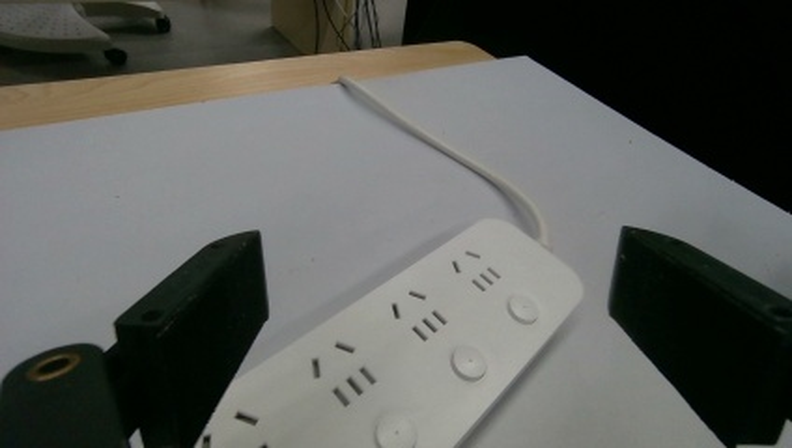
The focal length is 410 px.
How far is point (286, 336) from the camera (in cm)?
19.0
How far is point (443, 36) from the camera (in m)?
1.18
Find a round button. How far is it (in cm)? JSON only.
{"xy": [469, 363], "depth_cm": 16.3}
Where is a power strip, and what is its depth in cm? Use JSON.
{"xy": [396, 374], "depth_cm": 15.5}
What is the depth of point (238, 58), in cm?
158.7
